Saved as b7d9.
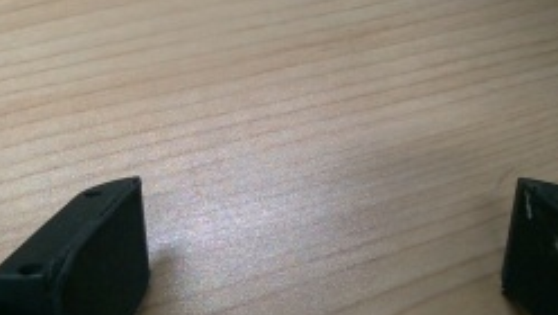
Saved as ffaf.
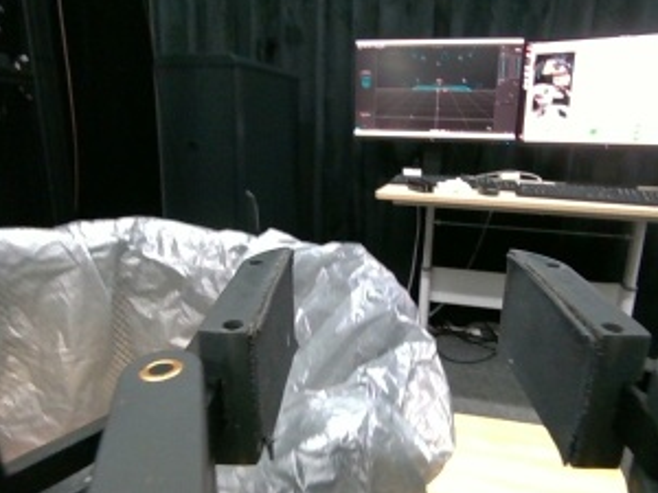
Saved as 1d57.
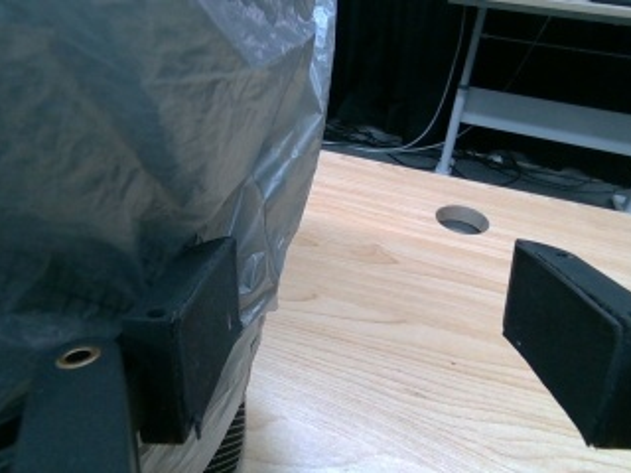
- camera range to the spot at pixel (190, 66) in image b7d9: 13cm
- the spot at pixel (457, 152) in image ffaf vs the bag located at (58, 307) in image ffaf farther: the spot at pixel (457, 152) in image ffaf
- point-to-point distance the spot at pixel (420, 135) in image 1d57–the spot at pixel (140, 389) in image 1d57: 204cm
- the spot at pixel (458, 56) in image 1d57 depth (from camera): 171cm
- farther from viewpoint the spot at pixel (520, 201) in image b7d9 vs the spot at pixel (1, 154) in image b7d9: the spot at pixel (1, 154) in image b7d9
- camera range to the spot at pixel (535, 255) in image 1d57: 9cm
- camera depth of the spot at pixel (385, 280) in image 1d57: 32cm
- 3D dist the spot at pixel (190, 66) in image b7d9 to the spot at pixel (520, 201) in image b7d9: 9cm
